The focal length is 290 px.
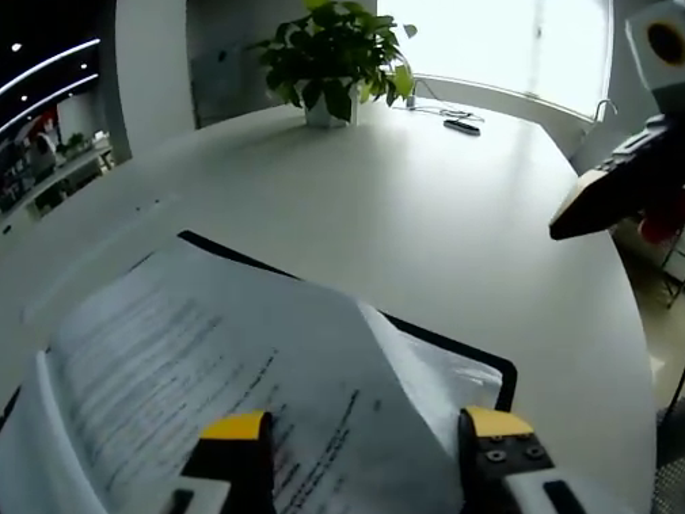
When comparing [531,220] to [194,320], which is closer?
[194,320]

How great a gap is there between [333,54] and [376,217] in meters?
0.462

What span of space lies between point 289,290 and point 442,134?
586 millimetres

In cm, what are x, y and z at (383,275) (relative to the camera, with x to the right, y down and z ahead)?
(3.0, 1.4, 20.7)

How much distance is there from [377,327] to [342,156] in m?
0.351

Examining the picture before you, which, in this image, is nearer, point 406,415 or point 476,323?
point 406,415

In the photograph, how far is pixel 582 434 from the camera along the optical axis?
0.093m

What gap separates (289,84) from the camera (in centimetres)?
55.5

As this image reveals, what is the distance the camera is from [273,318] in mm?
167

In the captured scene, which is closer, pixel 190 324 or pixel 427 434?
pixel 427 434

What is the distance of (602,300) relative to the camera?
0.563 ft

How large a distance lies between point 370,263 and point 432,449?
0.146 m

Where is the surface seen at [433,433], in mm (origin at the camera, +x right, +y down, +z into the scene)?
(38, 75, 101)

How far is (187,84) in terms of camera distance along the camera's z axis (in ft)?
6.964

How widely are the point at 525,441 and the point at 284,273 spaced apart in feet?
0.620

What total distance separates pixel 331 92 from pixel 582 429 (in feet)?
2.127

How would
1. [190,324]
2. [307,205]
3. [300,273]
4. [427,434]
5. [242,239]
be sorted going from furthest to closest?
[307,205], [242,239], [300,273], [190,324], [427,434]

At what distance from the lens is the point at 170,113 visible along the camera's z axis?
2.109 m

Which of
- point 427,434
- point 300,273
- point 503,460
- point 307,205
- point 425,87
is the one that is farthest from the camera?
point 425,87

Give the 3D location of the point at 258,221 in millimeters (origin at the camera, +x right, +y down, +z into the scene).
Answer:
(-85, -37, 281)

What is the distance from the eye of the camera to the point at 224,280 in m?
0.201

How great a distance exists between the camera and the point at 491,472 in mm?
53

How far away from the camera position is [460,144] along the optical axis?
0.535m
